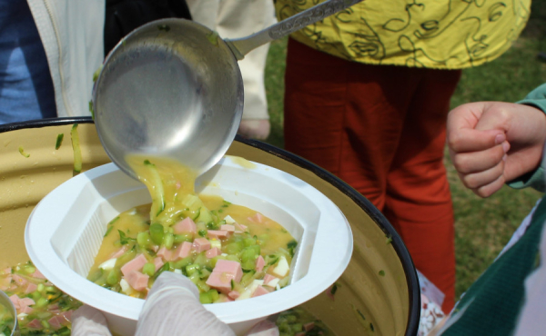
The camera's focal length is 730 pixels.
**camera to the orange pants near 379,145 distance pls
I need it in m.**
1.385

